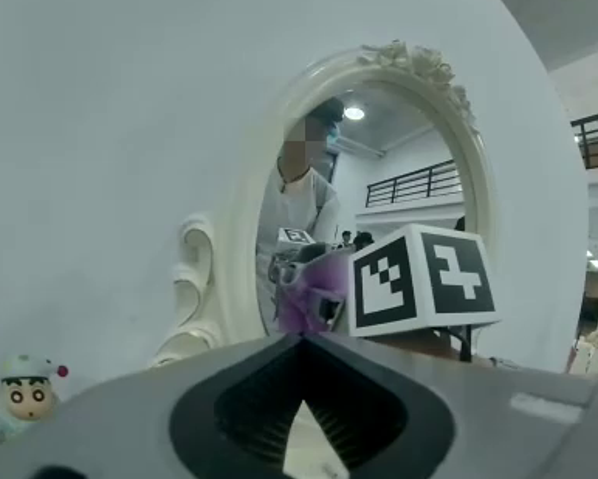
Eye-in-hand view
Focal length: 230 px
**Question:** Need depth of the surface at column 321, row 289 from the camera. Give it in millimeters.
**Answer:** 271 millimeters from the camera.

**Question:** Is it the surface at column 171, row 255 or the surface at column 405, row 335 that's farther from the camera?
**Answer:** The surface at column 171, row 255 is further away.

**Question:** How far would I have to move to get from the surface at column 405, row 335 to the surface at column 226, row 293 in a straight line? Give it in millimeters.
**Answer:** Somewhere around 201 millimeters.

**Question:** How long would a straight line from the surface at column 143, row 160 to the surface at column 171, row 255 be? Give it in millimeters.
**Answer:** Approximately 124 millimeters.

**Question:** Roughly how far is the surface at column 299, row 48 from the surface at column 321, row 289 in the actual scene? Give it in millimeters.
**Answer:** 348 millimeters

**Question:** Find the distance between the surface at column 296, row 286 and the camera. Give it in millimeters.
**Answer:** The camera is 289 millimeters from the surface at column 296, row 286.

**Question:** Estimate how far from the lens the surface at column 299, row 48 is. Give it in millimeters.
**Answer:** 291 millimeters.

